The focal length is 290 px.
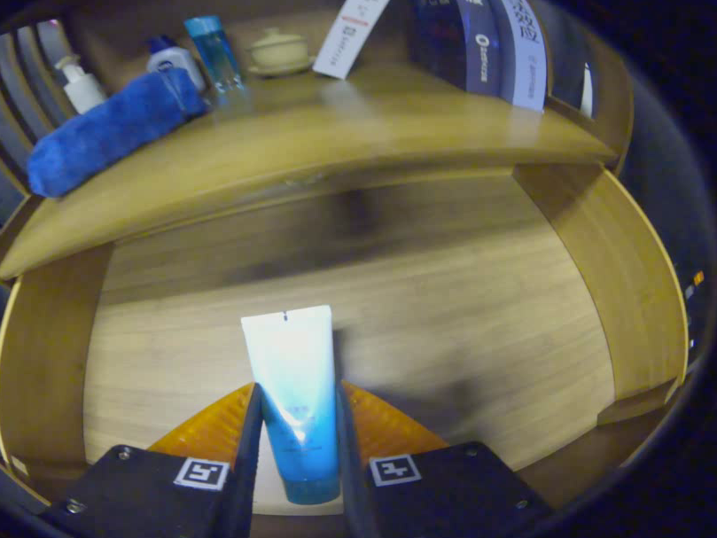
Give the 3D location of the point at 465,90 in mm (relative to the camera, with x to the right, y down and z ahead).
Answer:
(109, -183, 202)

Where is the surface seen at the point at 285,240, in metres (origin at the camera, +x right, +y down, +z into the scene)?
(-0.066, -0.030, 0.258)

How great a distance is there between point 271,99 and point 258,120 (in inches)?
2.17

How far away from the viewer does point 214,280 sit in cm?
23.4

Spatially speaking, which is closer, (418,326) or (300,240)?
(418,326)

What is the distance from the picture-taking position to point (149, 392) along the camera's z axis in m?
0.170

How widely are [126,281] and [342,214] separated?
240 mm

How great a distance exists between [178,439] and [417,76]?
1.259 ft

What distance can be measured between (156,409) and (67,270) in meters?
0.182

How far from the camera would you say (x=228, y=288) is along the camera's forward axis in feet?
0.753

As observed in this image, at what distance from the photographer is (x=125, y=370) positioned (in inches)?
7.00

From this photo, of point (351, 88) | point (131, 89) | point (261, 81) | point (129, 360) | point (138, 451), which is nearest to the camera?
point (138, 451)

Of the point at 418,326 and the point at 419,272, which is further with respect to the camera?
the point at 419,272

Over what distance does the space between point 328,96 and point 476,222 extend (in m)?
0.188

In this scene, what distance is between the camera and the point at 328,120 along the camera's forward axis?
0.553 ft

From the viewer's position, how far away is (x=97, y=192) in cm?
13.9

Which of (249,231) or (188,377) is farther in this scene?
(249,231)

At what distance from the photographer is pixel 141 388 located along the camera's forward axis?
0.170m

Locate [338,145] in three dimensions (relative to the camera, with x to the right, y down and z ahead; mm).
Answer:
(-8, -77, 146)

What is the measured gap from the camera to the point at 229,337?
205 millimetres

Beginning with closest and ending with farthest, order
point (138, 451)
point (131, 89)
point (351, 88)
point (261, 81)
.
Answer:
point (138, 451) → point (131, 89) → point (351, 88) → point (261, 81)

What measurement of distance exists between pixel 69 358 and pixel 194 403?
0.147 meters

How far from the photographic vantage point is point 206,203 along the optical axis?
0.416 ft
